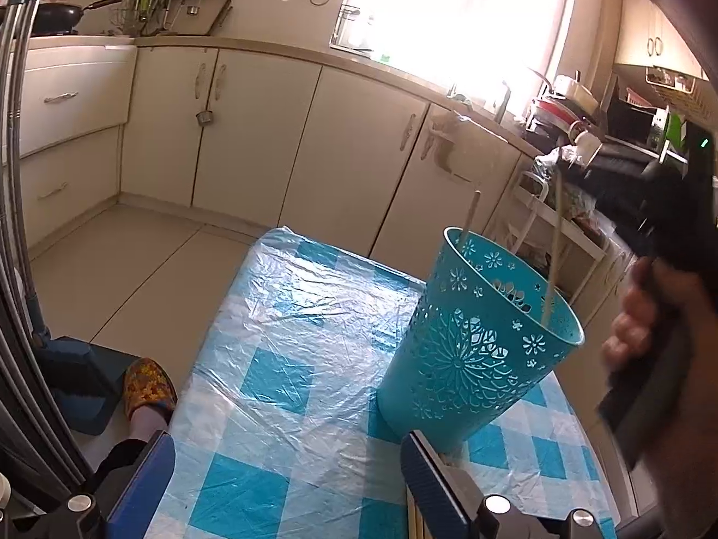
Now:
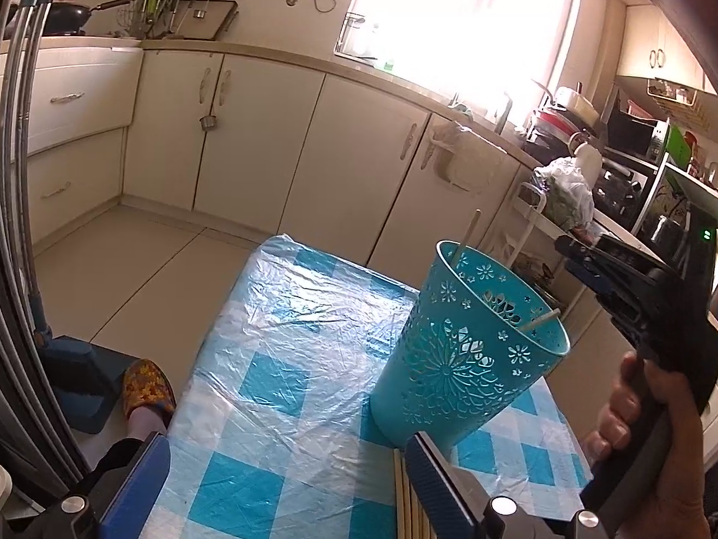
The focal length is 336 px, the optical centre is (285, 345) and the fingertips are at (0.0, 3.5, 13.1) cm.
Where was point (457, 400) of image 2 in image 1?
[469, 393]
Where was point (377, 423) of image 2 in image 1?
[385, 418]
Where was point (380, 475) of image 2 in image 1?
[390, 474]
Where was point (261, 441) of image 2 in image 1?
[264, 441]
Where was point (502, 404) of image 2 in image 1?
[516, 397]
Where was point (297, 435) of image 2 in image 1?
[302, 433]
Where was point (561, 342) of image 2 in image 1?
[574, 331]
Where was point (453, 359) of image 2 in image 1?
[464, 351]
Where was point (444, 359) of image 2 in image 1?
[455, 350]
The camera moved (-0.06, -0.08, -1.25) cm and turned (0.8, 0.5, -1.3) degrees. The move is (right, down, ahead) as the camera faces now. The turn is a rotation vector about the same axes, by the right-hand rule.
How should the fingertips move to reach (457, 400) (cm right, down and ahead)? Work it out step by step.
Same point in image 1: (469, 393)
Lens distortion: too large to triangulate
Depth by eye ~ 22.0 cm
Right of the camera ~ 12.6 cm
Down from the camera ~ 4.0 cm
Offset = (right, down, depth) - fingertips = (12.6, 4.0, 22.0) - (0.0, 3.5, 13.1) = (12.6, 0.5, 8.9) cm
Would closing now pinch that exact spot? no
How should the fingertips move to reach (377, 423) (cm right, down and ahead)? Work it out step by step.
Same point in image 1: (385, 418)
Lens distortion: small
With the camera's turn undone = (385, 418) rotated by (-0.8, -0.5, 1.3) degrees = (380, 425)
Shift in x = 380 - 377 = 3 px, too small to triangulate
Depth by eye ~ 29.2 cm
Right of the camera ~ 8.4 cm
Down from the camera ~ 7.1 cm
Offset = (right, down, depth) - fingertips = (8.4, 7.1, 29.2) - (0.0, 3.5, 13.1) = (8.4, 3.6, 16.1) cm
Would closing now pinch that exact spot? no
